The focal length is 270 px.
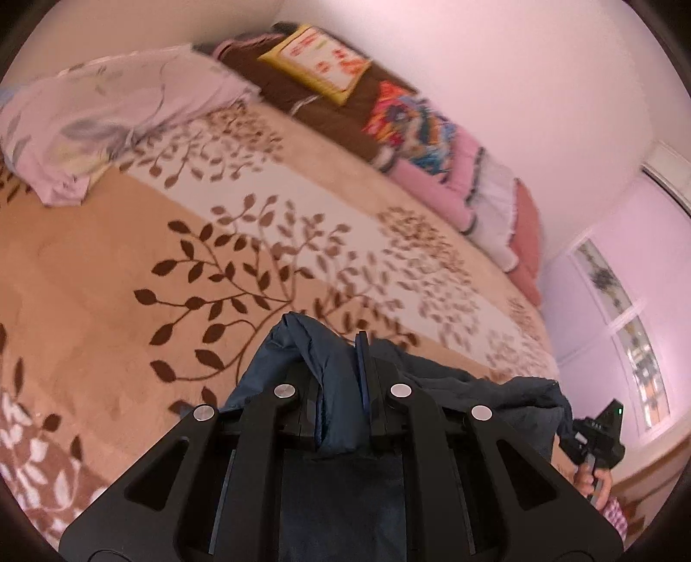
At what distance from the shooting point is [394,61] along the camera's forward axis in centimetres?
91.8

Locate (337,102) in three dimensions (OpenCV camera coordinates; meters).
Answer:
(-0.008, -0.607, 0.767)

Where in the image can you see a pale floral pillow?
[108,108]

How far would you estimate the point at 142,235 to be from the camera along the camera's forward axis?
0.780 feet

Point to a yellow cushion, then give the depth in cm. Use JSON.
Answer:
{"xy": [320, 65], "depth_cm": 70.1}

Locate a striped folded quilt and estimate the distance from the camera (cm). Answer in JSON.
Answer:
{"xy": [488, 190], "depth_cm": 105.0}

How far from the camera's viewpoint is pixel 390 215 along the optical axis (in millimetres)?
626

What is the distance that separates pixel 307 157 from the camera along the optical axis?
56.9cm

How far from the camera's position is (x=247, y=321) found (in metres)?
0.263

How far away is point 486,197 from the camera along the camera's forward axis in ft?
3.373

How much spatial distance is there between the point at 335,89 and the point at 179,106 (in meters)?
0.575

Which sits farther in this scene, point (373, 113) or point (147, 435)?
point (373, 113)

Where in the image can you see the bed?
(108, 281)

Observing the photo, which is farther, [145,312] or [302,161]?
[302,161]

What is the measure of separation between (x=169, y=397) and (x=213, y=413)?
0.542 ft

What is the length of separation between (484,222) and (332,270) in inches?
34.38

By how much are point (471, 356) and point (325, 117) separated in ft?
2.480

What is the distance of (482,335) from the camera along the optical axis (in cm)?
55.4

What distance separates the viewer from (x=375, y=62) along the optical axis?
91.8 cm

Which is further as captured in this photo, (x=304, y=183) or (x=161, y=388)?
(x=304, y=183)

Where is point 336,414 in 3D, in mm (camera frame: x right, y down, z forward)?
(-1, 42, 76)

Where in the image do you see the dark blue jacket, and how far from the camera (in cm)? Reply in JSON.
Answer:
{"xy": [333, 368], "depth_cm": 9.1}

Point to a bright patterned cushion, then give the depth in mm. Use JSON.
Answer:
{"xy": [415, 121], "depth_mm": 823}
